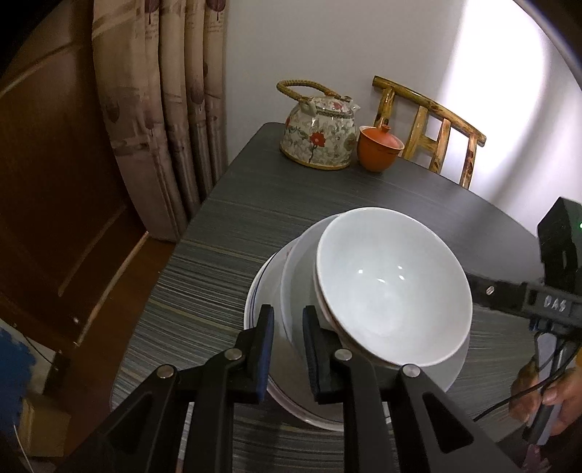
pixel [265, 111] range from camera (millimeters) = 656
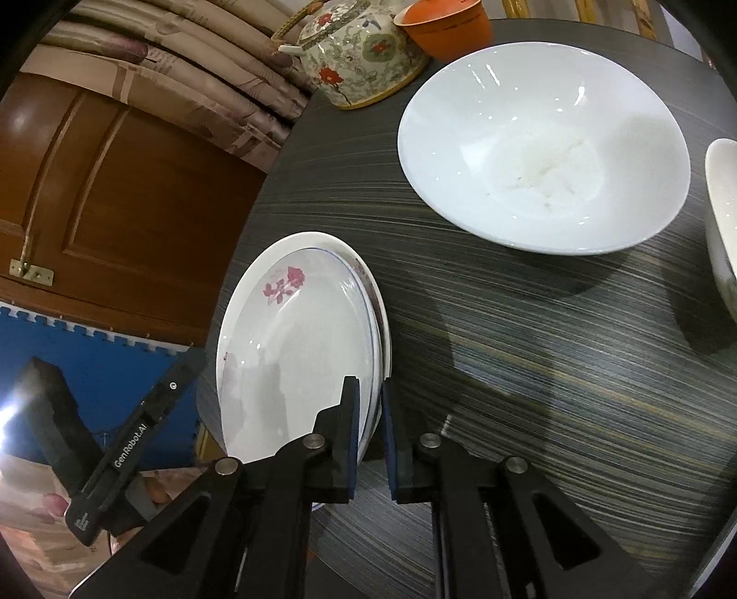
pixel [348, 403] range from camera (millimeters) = 92
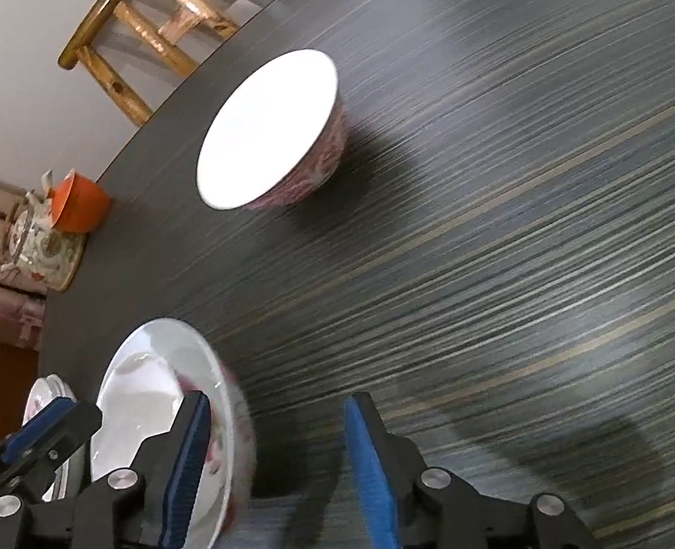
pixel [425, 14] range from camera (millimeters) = 246
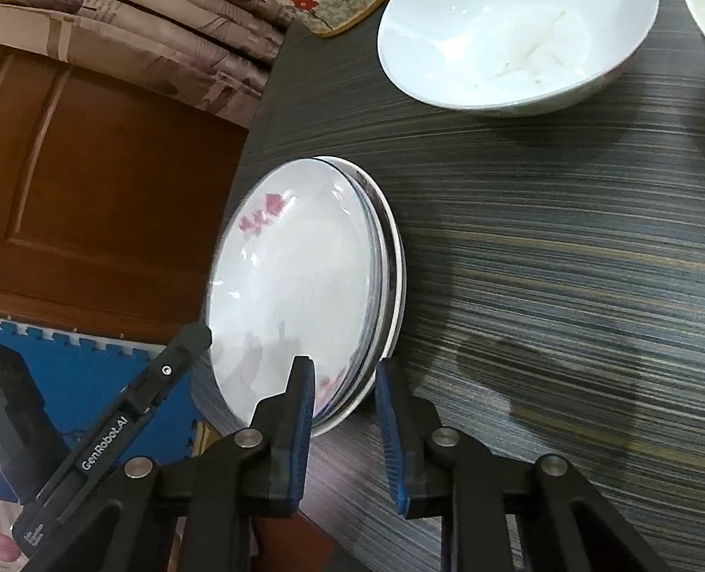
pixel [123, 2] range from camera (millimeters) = 432
